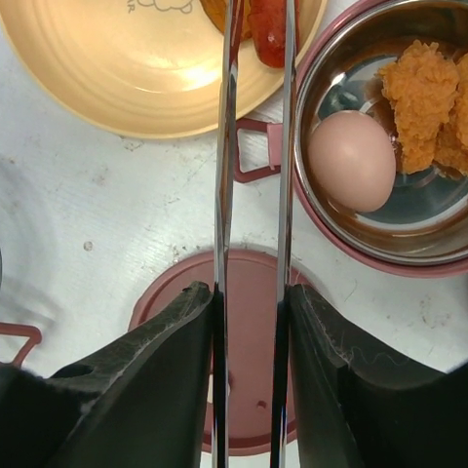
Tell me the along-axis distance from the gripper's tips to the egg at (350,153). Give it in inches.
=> 3.9 inches
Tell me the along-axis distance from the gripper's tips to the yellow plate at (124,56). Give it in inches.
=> 7.0 inches
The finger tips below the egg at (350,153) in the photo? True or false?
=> true
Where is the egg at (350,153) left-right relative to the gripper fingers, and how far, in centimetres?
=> right by 5.4 centimetres
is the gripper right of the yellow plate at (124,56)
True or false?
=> true
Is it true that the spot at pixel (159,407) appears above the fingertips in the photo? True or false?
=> false
